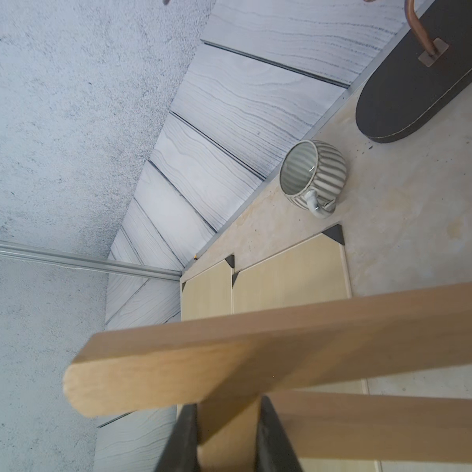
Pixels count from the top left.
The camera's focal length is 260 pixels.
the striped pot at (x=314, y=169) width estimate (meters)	0.10
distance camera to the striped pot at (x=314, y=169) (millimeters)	382
